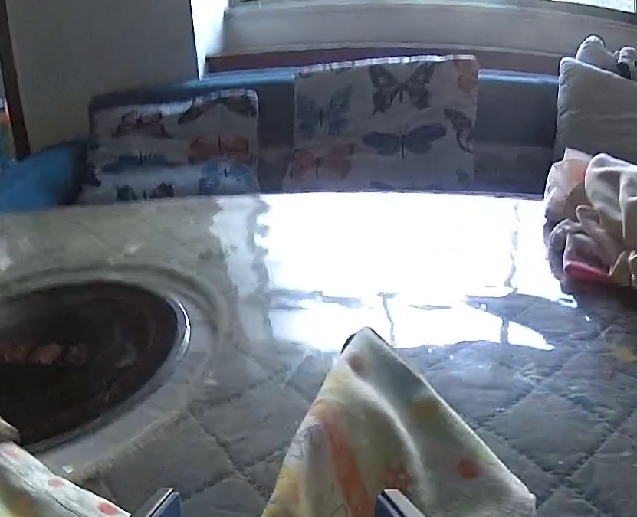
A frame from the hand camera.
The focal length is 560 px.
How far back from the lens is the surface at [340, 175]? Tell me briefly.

181.5 cm from the camera.

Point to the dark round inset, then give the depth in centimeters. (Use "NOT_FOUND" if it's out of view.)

[55, 362], 34.7 cm

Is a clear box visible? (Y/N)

N

